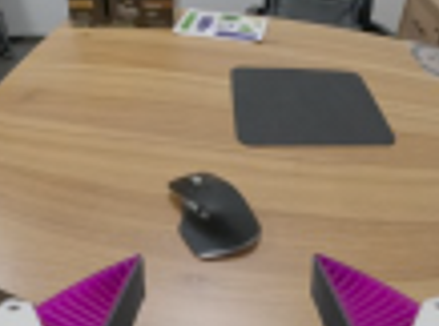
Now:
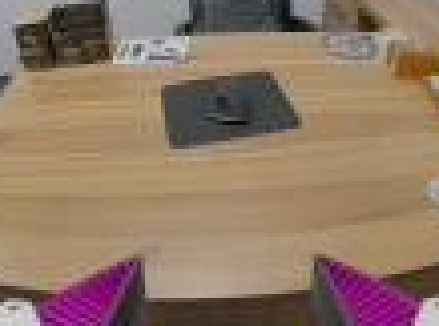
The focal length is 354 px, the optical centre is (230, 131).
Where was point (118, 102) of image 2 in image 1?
[177, 77]
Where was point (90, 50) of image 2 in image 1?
[150, 13]
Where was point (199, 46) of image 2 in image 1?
[277, 30]
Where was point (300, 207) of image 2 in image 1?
[391, 248]
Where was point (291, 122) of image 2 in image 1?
[383, 138]
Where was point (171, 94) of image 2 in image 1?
[242, 78]
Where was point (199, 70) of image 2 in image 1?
[276, 57]
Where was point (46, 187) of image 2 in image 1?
[68, 166]
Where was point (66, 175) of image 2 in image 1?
[97, 155]
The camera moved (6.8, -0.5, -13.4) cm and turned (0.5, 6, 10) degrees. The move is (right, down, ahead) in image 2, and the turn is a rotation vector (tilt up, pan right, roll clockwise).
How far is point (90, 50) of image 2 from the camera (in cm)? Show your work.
In image 1: (150, 13)
Lens distortion: too large to triangulate
Depth by eye ≈ 84.6 cm
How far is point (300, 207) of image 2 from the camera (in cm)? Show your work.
In image 1: (391, 248)
Lens distortion: too large to triangulate
Depth by eye ≈ 52.9 cm
